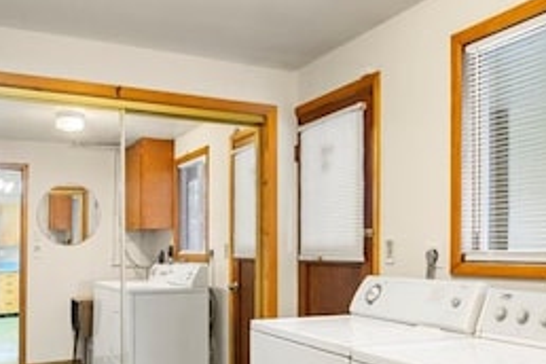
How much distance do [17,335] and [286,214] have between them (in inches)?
74.0

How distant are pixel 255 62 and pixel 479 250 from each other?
2.03m

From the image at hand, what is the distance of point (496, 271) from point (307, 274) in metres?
1.57

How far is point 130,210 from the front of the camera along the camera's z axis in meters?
3.64

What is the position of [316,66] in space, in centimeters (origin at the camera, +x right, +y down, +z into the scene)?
(29, -72, 381)

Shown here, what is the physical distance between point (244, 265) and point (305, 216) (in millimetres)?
676

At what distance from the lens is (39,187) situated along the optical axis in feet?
11.7

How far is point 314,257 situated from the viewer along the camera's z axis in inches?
143

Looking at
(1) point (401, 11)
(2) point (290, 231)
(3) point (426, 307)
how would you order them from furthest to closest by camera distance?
(2) point (290, 231) → (1) point (401, 11) → (3) point (426, 307)

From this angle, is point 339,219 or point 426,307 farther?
point 339,219

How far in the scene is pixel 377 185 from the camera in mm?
3109

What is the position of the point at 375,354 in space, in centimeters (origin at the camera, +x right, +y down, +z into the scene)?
(32, 54, 171)

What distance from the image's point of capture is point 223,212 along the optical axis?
423 centimetres

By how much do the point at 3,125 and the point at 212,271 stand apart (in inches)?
65.1

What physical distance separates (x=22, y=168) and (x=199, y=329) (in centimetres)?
162

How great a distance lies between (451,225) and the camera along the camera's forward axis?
2.60 m

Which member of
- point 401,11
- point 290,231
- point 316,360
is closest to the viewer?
point 316,360

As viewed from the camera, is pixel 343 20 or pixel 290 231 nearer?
pixel 343 20

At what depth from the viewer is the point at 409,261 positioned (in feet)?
9.39

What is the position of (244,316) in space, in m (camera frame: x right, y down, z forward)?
(-0.20, 1.00, 4.08)

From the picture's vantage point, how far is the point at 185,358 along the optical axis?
4.02 meters

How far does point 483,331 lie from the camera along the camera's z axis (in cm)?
203

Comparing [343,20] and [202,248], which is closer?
[343,20]
